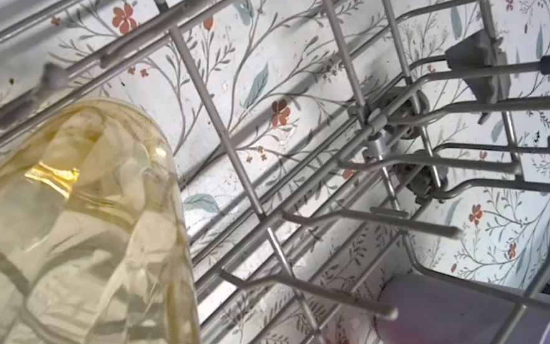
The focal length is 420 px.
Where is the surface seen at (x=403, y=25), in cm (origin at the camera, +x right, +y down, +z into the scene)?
(8.8, -9.8, 32.3)

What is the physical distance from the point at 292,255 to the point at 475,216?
0.211m

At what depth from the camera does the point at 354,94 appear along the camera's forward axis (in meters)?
0.289

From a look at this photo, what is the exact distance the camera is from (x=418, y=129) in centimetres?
32.9

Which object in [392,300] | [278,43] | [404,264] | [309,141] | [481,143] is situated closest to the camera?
[278,43]

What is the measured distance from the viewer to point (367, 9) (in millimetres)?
298

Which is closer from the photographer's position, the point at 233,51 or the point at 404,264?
the point at 233,51

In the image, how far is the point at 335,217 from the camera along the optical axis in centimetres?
28.5

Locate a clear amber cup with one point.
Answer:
(22, 322)

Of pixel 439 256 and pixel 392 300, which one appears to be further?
pixel 439 256

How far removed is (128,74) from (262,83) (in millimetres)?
81

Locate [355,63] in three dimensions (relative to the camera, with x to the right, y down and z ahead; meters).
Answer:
(0.051, -0.068, 0.293)

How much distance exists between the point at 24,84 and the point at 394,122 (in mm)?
229

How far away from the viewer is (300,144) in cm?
26.6

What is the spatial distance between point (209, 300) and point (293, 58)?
0.465 ft

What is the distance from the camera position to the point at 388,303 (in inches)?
12.46

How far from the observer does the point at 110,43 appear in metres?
0.179

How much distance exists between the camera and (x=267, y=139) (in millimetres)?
249
